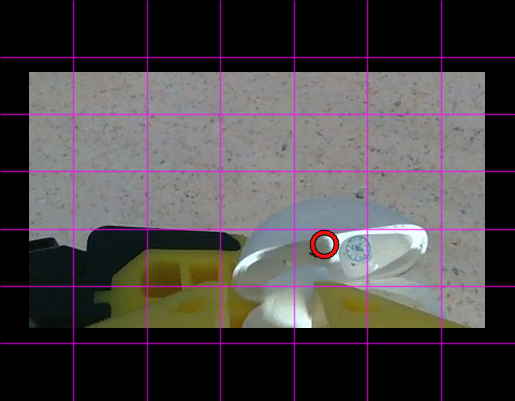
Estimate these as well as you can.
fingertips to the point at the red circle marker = 12 millimeters to the right; 2 millimeters up; 16 millimeters forward
